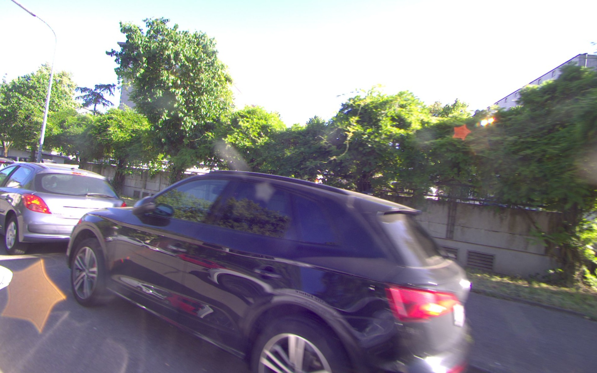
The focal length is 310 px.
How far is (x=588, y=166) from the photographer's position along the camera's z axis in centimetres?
573

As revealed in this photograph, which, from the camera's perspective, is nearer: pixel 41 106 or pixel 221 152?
pixel 221 152

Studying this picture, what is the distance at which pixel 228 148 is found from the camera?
1104cm

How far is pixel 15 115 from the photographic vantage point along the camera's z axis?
19.9 metres

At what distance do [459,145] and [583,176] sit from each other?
2227 millimetres

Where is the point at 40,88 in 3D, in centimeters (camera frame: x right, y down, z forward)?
(-1720, -678, 2039)

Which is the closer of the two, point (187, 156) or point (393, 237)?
point (393, 237)

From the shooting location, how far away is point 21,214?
4686 mm

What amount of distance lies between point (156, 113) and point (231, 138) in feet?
10.9

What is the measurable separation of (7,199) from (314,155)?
6941mm

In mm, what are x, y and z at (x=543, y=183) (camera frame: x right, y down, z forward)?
(5010, -218, 6316)

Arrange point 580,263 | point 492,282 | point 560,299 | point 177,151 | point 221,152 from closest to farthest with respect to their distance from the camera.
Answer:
point 560,299
point 492,282
point 580,263
point 221,152
point 177,151

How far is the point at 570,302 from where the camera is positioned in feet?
17.8

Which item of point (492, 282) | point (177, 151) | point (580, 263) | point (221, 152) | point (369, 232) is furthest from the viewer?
point (177, 151)

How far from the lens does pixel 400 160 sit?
8256 mm

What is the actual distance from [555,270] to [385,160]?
4.66m

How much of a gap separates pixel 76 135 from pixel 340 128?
17.6 metres

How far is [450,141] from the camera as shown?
7071 millimetres

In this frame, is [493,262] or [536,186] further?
[493,262]

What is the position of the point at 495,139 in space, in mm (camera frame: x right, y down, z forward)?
(4299, -1169, 6755)

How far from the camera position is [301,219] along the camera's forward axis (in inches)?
88.8

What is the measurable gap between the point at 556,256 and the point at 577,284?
2.27 feet

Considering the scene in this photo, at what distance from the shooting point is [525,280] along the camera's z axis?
288 inches
